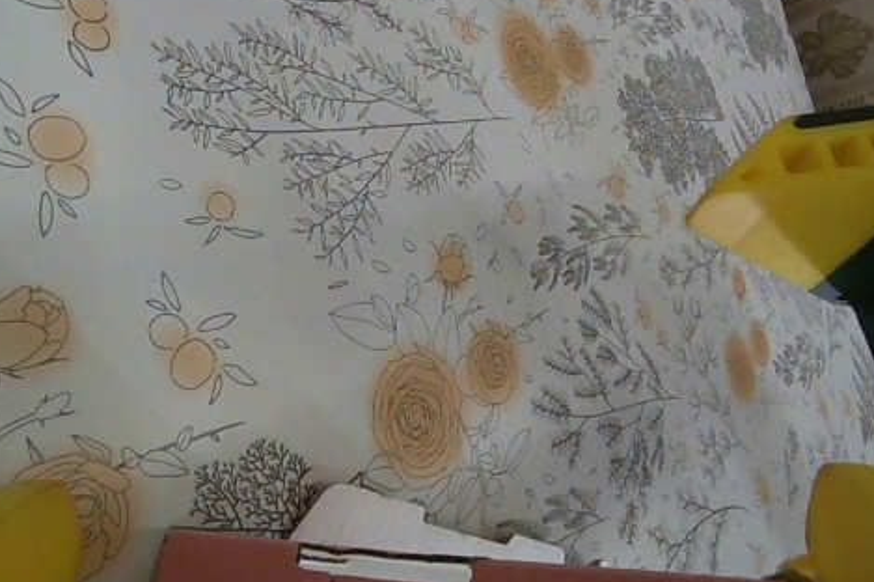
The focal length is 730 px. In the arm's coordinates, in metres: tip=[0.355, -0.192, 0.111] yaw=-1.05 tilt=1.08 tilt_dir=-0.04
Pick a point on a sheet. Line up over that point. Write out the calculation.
Sheet: pixel (274, 133)
Going straight down, the gripper lands at: (124, 522)
Error right in the picture ≈ 0.027 m
Error up in the picture ≈ 0.107 m
Picture right, in the arm's axes = (cos(yaw), sin(yaw)) = (cos(-1.05), sin(-1.05)) = (0.498, -0.867)
Picture up, in the arm's axes = (-sin(yaw), cos(yaw)) = (0.867, 0.498)
Move = error right × picture right + error up × picture up = 0.027 × (0.498, -0.867) + 0.107 × (0.867, 0.498) = (0.106, 0.030) m
Target = tip + move = (0.355, -0.192) + (0.106, 0.030) = (0.461, -0.162) m
Length of the move = √(0.106² + 0.030²) = 0.110 m
Lined up already (within 0.02 m)? 0.110 ≥ 0.02, so no
